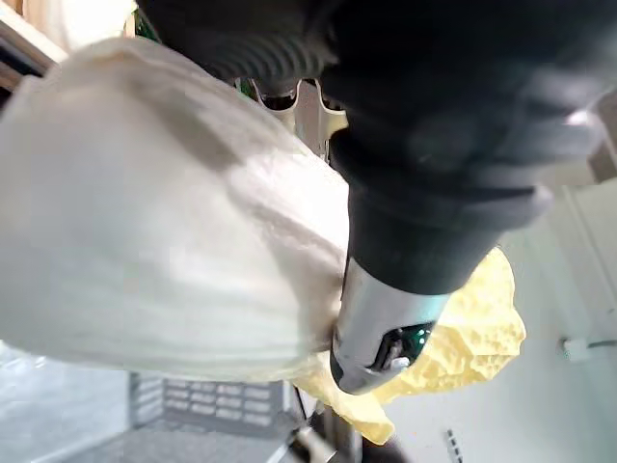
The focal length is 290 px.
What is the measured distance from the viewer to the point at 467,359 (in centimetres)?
11.8

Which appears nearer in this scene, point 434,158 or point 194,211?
point 434,158

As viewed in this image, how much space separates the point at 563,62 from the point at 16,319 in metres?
0.141

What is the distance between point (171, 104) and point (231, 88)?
19mm

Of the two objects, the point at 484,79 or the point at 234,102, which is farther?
the point at 234,102

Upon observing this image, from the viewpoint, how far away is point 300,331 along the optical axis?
105 mm

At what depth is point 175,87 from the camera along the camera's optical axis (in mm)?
83

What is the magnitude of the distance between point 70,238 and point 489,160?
0.335 ft

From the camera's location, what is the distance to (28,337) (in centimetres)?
8.7

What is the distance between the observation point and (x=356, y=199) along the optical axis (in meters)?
0.075

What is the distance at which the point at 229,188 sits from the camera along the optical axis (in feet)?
0.294

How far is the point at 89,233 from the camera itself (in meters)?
0.079

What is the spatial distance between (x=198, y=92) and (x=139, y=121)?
18mm

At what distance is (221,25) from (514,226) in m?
0.082

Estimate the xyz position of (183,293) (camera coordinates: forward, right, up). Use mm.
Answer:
(87, -40, -16)

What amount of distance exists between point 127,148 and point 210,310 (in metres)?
0.052

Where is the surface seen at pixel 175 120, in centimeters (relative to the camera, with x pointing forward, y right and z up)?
(8.3, -4.0, 3.4)

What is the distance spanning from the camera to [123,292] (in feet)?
0.277

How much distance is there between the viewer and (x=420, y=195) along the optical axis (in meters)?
0.062

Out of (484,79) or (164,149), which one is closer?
(484,79)

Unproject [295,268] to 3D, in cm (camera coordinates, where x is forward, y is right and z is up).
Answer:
(10.1, -0.7, -1.0)
